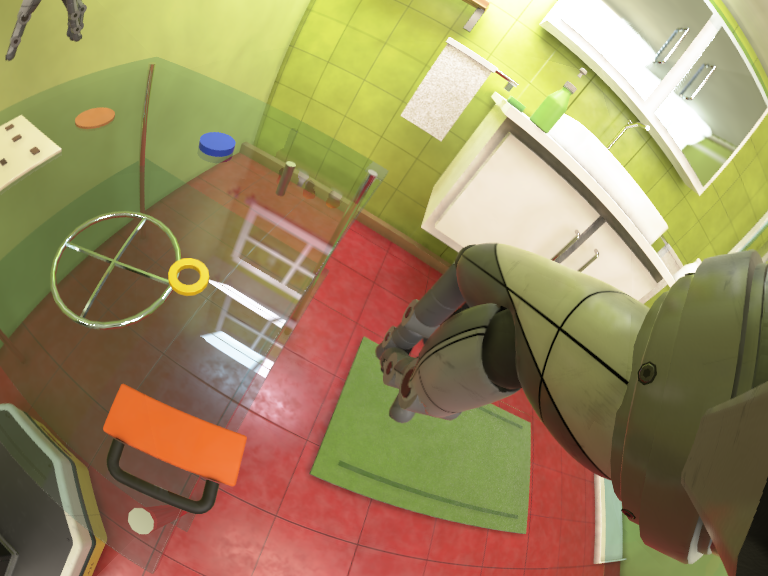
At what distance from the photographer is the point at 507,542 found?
1.042 meters

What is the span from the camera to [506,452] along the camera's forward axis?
4.436 ft

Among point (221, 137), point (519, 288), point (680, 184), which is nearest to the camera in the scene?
point (519, 288)

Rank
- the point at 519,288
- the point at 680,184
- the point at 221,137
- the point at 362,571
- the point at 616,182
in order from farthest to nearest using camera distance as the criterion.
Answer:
the point at 680,184 → the point at 616,182 → the point at 362,571 → the point at 221,137 → the point at 519,288

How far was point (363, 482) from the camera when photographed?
3.202 feet

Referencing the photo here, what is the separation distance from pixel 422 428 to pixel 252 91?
6.409 ft

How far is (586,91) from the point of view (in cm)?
120.4

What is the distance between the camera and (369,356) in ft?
4.390

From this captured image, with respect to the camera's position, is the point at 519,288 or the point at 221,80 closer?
the point at 519,288

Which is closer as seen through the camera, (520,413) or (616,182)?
(616,182)

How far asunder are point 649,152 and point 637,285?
0.839 metres

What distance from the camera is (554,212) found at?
1138 millimetres

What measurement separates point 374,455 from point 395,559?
425 millimetres

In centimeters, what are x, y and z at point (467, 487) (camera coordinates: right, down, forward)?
(36.0, 86.0, 113.9)

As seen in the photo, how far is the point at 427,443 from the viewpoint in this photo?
1.198m

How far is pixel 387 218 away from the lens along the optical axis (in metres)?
2.053

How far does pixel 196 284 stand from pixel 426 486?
3.786 feet

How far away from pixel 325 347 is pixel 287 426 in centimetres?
38.2

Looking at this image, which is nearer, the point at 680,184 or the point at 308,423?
the point at 308,423

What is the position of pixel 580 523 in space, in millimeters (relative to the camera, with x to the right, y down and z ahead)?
(1188, 1424, 1264)

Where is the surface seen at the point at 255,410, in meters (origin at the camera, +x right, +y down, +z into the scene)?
(-0.447, 0.426, 0.979)

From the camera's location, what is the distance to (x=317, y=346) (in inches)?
49.89

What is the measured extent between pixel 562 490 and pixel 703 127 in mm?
2181
